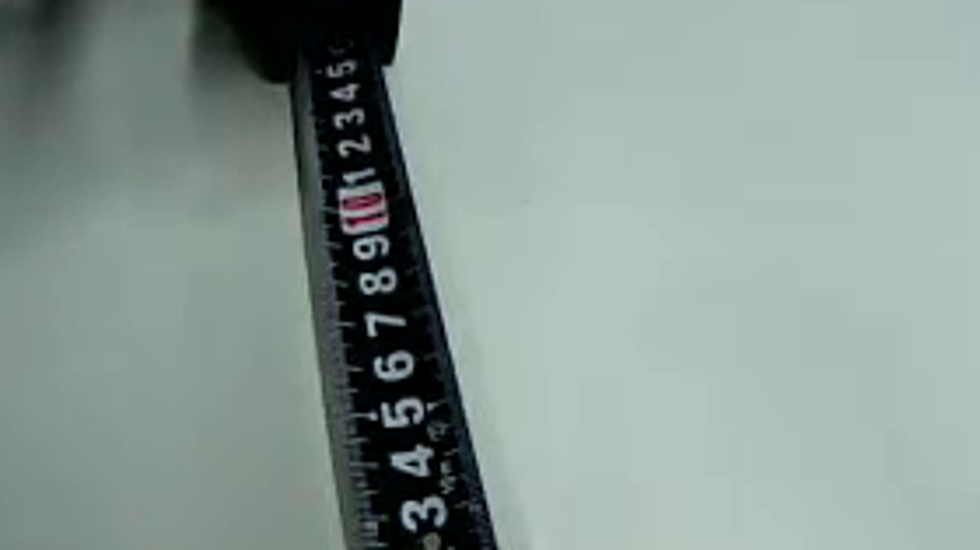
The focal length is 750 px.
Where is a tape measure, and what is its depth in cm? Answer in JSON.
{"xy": [418, 520], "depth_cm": 12.2}
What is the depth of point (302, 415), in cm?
15.0
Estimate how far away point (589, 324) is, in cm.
15.8
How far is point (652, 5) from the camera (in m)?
0.216
